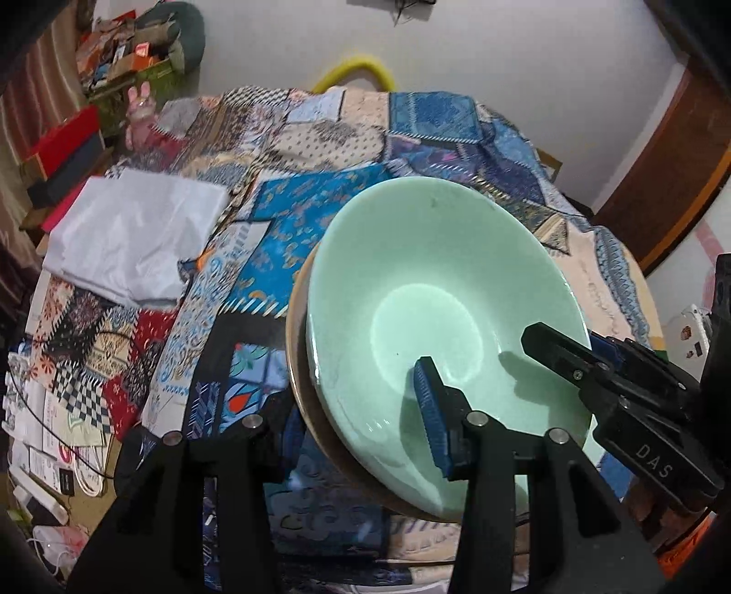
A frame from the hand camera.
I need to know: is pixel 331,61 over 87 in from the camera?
No.
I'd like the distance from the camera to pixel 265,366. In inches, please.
It's roughly 7.8 in from the lens.
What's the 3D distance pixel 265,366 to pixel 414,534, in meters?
Approximately 0.171 m.
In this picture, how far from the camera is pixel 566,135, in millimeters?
Maybe 1316 mm.
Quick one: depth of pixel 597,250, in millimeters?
397 mm or so.
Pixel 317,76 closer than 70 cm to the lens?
No.
